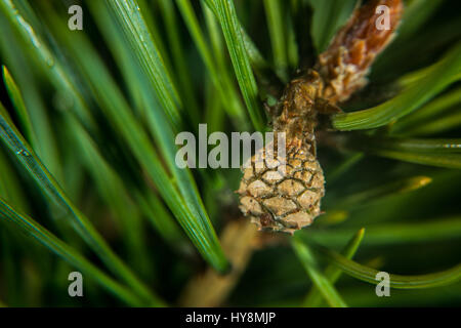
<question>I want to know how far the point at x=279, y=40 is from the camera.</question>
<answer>75 mm</answer>
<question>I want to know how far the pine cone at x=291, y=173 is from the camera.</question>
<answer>66 mm</answer>
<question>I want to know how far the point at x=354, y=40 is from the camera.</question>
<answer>69 mm</answer>
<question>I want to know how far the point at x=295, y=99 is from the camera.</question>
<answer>64 mm</answer>
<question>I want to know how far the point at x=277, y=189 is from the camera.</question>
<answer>66 mm</answer>
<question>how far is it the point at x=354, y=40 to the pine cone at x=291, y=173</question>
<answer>18 mm</answer>
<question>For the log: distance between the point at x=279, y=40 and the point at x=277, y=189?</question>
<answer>21 mm</answer>
